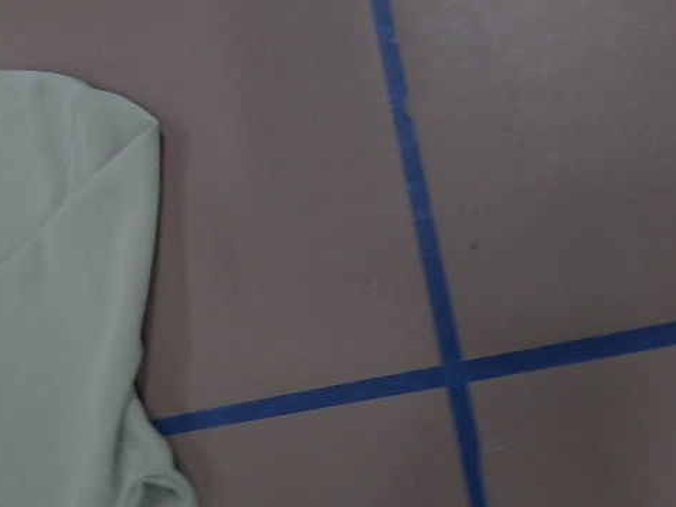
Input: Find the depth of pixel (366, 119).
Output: 342 mm
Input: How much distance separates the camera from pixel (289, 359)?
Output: 337 mm
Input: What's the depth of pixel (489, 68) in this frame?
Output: 328 mm
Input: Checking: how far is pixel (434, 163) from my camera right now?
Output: 330 mm
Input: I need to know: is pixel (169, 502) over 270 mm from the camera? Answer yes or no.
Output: yes
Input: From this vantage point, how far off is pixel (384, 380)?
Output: 322 mm
